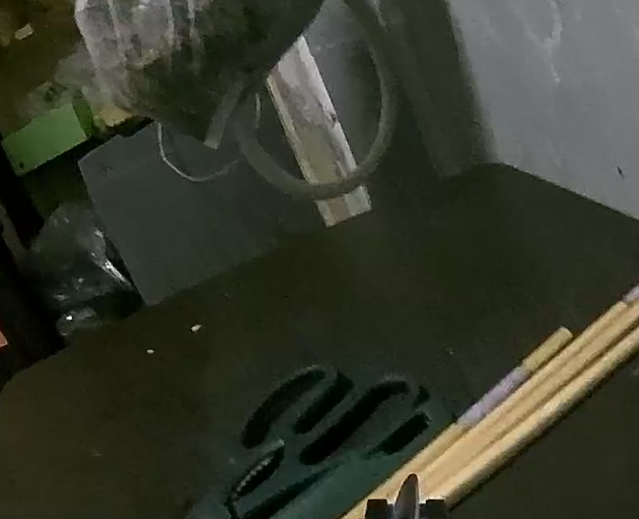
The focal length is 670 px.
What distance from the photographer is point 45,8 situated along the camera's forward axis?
1.867 meters

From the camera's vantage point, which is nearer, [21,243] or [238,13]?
[238,13]

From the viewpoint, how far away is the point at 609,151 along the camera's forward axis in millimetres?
367

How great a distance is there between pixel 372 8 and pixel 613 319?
515 millimetres

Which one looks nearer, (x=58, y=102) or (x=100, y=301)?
(x=100, y=301)

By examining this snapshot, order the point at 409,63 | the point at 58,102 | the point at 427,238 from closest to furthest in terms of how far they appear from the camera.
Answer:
1. the point at 427,238
2. the point at 409,63
3. the point at 58,102

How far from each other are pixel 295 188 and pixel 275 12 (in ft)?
0.831

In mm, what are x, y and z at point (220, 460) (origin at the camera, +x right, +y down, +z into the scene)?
(-47, 92, 303)

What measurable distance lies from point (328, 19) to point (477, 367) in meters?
0.540

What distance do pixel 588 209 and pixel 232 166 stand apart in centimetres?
79.3

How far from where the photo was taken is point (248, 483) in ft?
0.865

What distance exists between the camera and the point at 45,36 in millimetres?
1890

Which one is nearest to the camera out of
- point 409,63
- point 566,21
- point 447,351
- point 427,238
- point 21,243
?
point 447,351

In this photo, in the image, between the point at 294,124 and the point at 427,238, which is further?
the point at 294,124

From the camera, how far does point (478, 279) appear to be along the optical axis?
0.367 m

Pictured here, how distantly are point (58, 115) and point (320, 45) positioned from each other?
137.7cm

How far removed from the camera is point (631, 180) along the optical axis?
35.3cm

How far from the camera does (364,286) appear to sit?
0.424 m

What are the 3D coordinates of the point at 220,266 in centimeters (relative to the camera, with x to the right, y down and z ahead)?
(-17.4, 1.0, 119.0)

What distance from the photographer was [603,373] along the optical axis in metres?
0.240

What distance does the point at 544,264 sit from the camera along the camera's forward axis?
353 millimetres

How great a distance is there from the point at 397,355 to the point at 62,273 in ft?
5.283

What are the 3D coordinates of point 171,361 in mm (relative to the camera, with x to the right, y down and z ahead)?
(-99, 66, 439)
